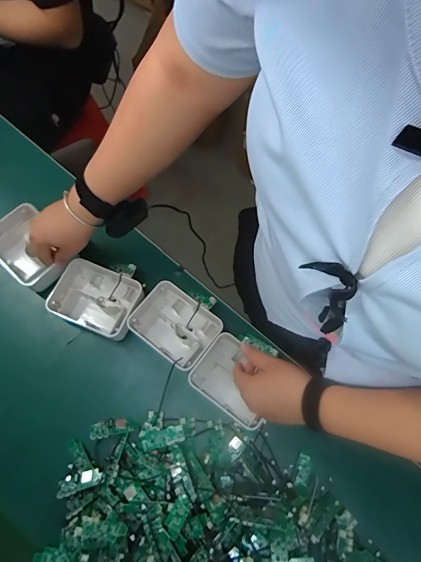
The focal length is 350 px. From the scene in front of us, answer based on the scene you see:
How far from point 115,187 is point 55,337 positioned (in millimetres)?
275

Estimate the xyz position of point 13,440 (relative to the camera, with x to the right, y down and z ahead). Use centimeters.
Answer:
(-28.4, 23.2, 51.0)

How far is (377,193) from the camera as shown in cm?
18.5

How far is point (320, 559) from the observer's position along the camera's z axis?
44.4cm

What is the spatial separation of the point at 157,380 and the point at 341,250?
0.411m

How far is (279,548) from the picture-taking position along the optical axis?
1.418 ft

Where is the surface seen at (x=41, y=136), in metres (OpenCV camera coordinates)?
(-0.436, -0.374, 0.951)

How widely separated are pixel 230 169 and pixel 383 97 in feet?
4.067

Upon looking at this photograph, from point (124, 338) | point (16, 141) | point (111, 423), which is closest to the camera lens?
point (111, 423)

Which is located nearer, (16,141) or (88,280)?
(88,280)

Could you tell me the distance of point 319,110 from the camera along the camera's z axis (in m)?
0.197

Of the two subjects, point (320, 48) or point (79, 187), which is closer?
point (320, 48)

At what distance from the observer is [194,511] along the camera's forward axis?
459mm

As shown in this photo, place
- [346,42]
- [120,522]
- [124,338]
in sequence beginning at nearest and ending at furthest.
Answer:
[346,42], [120,522], [124,338]

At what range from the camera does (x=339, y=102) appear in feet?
0.617

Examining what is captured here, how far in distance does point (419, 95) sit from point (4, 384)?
0.626 metres

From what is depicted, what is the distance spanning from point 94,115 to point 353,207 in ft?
3.311

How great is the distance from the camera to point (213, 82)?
0.377 meters

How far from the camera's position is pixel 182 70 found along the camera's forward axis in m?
0.368

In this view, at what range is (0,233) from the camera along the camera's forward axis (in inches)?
23.64

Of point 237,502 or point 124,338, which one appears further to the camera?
point 124,338

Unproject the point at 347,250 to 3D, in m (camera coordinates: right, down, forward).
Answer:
(0.087, -0.019, 0.220)

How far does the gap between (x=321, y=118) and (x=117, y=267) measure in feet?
1.497
